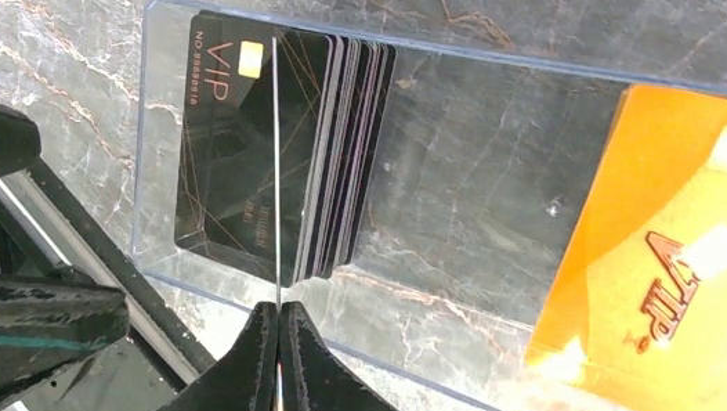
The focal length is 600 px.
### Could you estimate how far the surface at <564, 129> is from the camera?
20.4 centimetres.

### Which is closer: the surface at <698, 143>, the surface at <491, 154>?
The surface at <698, 143>.

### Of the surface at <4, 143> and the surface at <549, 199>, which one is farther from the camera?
The surface at <549, 199>.

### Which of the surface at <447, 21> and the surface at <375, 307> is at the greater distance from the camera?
The surface at <375, 307>.

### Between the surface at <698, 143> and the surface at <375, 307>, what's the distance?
12.8 centimetres.

